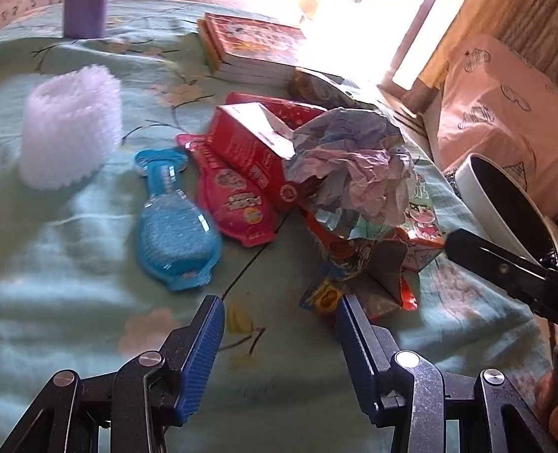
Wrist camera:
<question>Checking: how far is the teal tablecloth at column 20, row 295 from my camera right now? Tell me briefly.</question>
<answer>Somewhere near 11 cm.</answer>
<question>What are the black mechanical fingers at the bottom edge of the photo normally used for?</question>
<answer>They are normally used for grasping and holding objects.</answer>
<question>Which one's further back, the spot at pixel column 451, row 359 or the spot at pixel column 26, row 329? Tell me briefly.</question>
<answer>The spot at pixel column 451, row 359, I'd say.</answer>
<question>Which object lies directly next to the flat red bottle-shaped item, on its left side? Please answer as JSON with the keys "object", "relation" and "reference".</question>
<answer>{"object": "flat blue bottle-shaped item", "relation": "next to", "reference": "flat red bottle-shaped item"}</answer>
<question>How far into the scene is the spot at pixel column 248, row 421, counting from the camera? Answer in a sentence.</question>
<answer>The depth is 12 cm.</answer>
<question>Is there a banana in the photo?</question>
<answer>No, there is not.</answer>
